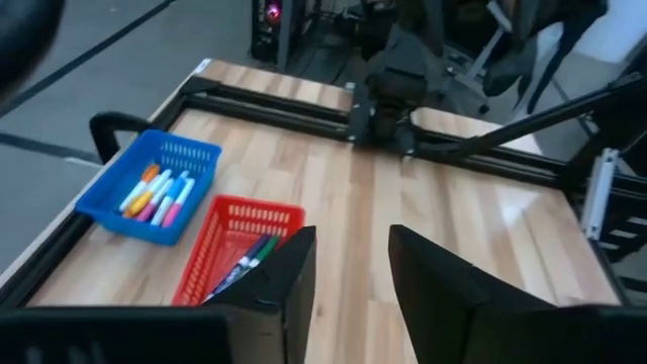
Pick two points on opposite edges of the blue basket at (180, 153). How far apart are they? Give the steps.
Actual span ≈ 15.2 cm
Edge pixels: (120, 233), (177, 137)
Span in the image = √((177 - 120)² + (233 - 137)²) = 112 px
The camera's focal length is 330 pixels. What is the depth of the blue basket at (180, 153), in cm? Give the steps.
Depth = focal length · actual span / span in the image = 330 · 15.2 / 112 = 44.8 cm
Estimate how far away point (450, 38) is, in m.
2.031
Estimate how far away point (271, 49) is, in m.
2.379
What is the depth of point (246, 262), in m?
0.393
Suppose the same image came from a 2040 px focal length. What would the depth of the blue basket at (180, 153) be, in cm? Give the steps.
Depth = focal length · actual span / span in the image = 2040 · 15.2 / 112 = 276.9 cm
